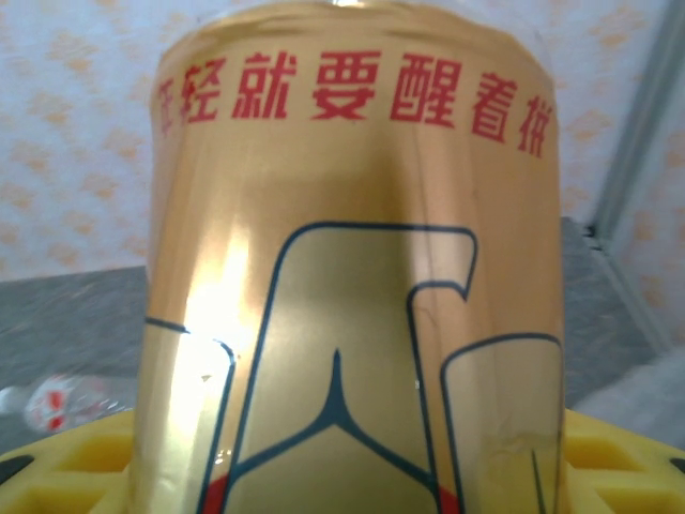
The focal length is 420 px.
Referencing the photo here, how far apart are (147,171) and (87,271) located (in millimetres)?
262

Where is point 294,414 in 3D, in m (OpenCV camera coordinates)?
(-0.007, 0.022, 0.057)

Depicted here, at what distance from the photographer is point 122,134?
1.894 ft

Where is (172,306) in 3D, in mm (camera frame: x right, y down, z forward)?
(-25, 8, 60)

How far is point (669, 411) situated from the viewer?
0.423m

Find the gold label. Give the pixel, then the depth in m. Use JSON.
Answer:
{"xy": [353, 267], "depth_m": 0.060}

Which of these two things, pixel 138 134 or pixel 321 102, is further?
pixel 138 134

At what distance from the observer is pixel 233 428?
0.187 feet

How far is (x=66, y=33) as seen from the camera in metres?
0.490

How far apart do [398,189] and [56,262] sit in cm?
86.8

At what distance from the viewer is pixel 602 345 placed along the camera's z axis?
1.661 feet

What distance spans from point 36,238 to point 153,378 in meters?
0.820

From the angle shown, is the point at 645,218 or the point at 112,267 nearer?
the point at 645,218

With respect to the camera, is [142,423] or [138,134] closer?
[142,423]

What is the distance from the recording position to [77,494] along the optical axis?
5.6 centimetres

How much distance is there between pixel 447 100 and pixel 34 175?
74.7cm

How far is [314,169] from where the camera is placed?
0.195 feet

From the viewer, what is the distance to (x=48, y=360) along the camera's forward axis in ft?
2.006
